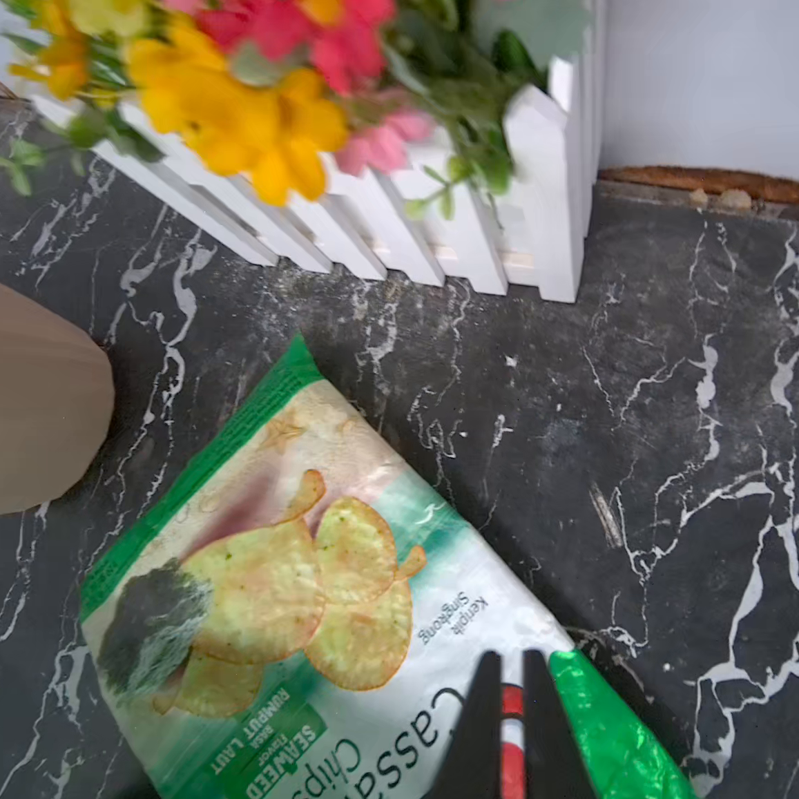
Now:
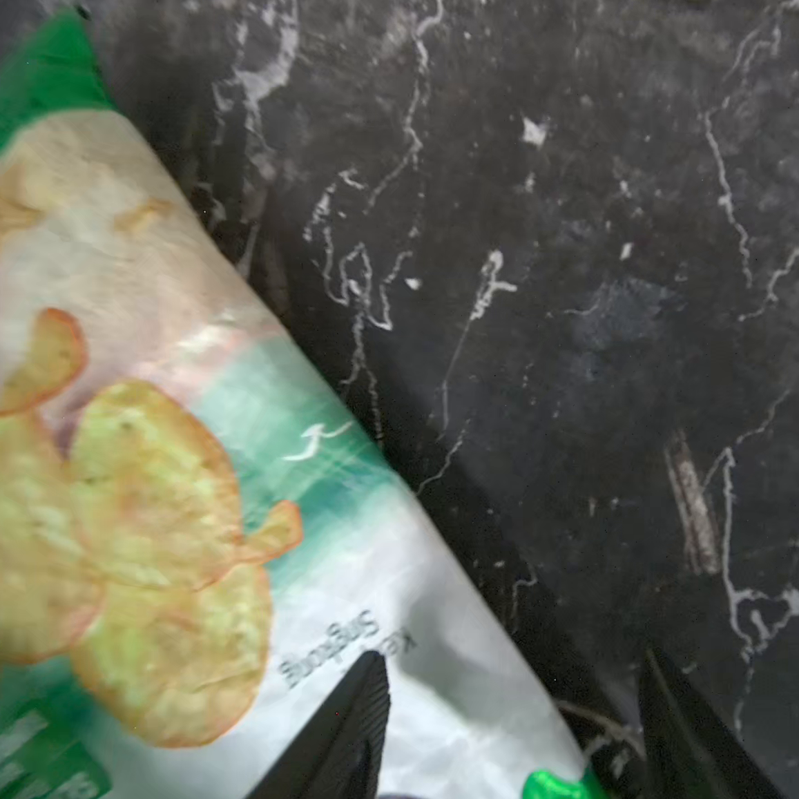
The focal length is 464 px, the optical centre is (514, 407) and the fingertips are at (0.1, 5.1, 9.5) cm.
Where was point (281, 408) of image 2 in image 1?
[414, 499]
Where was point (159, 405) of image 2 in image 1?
[358, 506]
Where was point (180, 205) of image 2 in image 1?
[359, 416]
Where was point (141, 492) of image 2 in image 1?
[348, 550]
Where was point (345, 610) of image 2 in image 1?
[450, 595]
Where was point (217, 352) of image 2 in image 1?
[384, 478]
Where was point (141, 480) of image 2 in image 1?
[348, 544]
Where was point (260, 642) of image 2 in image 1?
[407, 623]
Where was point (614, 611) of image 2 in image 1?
[579, 574]
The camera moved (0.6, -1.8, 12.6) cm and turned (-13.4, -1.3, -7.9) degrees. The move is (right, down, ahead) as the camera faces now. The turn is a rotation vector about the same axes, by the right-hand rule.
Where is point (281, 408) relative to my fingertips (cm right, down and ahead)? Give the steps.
In image 1: (414, 499)
Lens distortion: small
Corrected for the turn = (414, 499) rotated by (13.4, 1.3, 7.9) degrees = (422, 376)
Shift in x = 422 − 281 = 141 px
Pixels from centre = 422 − 514 = -92 px
Depth = (focal length × move right − pixels from centre × move ahead) / shift = (464 × 0.6 − (-92) × 12.6) / 141 = (278.4 − (-1159.2)) / 141 = 1437.6 / 141 = 10.2 cm
Right of the camera = (x − centre x) × depth / focal length = (281 − 514) × 10.2 / 464 = -5.1 cm
Down from the camera = (y − centre y) × depth / focal length = (408 − 407) × 10.2 / 464 = 0.0 cm
Offset = (right, down, depth) − fingertips = (-5.1, 0.0, 10.2) − (0.1, 5.1, 9.5) = (-5.2, -5.1, 0.7) cm
Between the fingers? no
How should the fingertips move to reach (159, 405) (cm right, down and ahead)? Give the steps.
In image 1: (358, 506)
Lens distortion: small
Corrected for the turn = (358, 506) rotated by (13.4, 1.3, 7.9) degrees = (368, 375)
Shift in x = 368 − 159 = 209 px
Pixels from centre = 368 − 514 = -146 px
Depth = (focal length × move right − pixels from centre × move ahead) / shift = (464 × 0.6 − (-146) × 12.6) / 209 = (278.4 − (-1839.6)) / 209 = 2118 / 209 = 10.1 cm
Right of the camera = (x − centre x) × depth / focal length = (159 − 514) × 10.1 / 464 = -7.7 cm
Down from the camera = (y − centre y) × depth / focal length = (405 − 407) × 10.1 / 464 = 0.0 cm
Offset = (right, down, depth) − fingertips = (-7.7, 0.0, 10.1) − (0.1, 5.1, 9.5) = (-7.8, -5.1, 0.6) cm
Between the fingers? no
